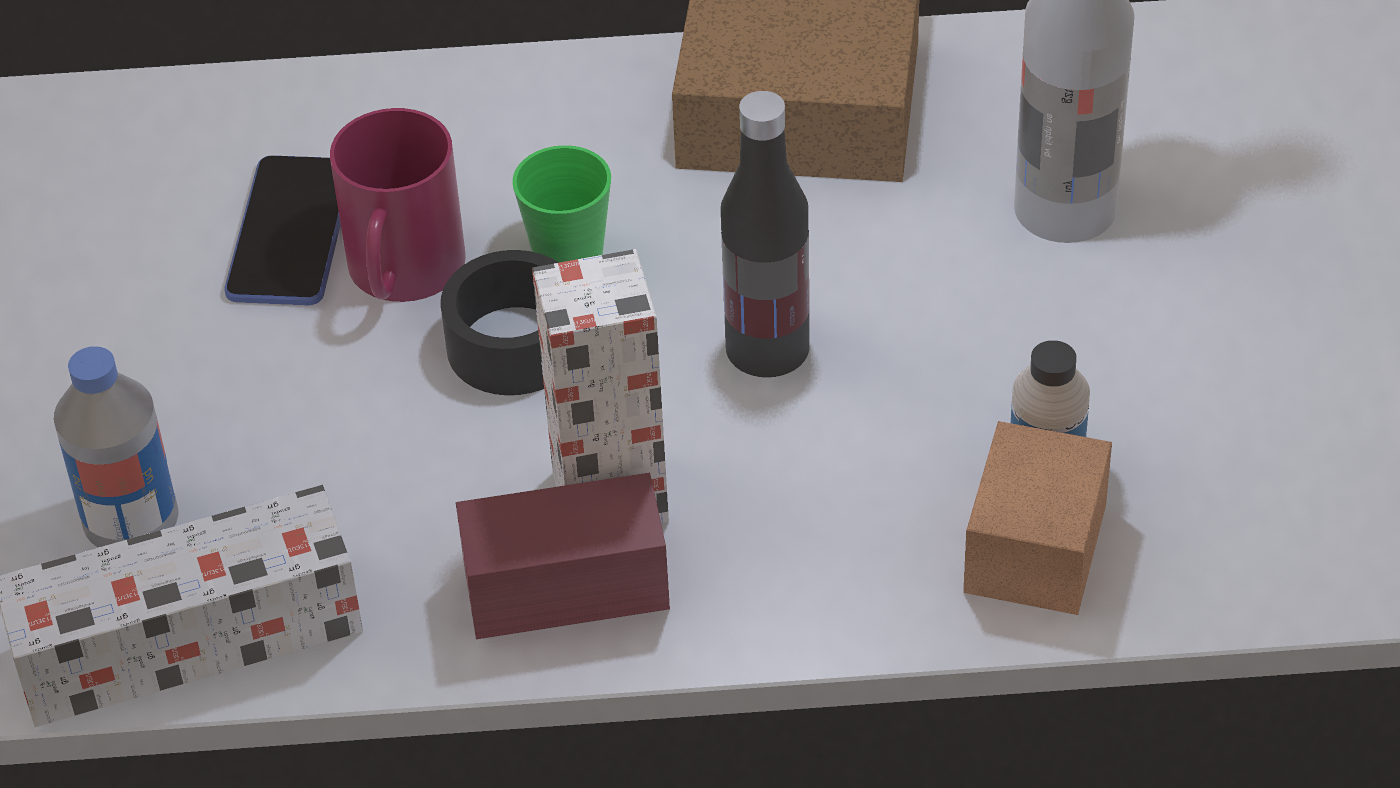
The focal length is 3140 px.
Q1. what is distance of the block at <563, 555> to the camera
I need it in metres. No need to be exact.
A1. approximately 2.0 metres

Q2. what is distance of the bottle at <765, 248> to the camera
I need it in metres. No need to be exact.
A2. approximately 2.1 metres

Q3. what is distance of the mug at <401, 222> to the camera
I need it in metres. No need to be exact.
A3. approximately 2.2 metres

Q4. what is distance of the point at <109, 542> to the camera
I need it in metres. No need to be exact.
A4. approximately 2.1 metres

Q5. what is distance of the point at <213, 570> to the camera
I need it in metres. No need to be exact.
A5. approximately 2.0 metres

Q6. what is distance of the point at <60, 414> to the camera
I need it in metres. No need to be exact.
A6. approximately 2.1 metres

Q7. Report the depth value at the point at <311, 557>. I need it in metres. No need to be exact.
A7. approximately 2.0 metres

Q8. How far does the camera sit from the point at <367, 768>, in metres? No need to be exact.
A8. approximately 3.0 metres

